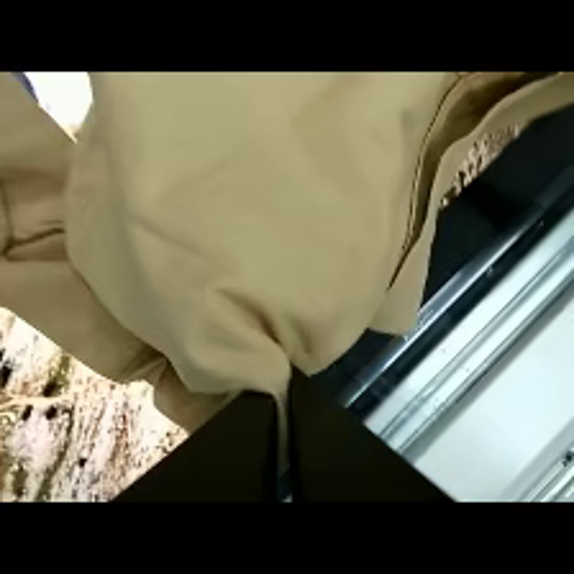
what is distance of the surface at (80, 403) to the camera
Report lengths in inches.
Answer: That's 15.0 in.
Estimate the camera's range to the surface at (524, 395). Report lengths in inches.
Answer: Looks like 16.4 in.
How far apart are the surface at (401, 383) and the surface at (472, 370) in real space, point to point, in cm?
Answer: About 5.1 cm, straight-line.
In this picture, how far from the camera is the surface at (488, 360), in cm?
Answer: 41.3 cm.
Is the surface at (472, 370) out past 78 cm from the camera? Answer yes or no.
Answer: no
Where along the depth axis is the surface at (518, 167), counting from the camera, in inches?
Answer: About 15.9 in from the camera.
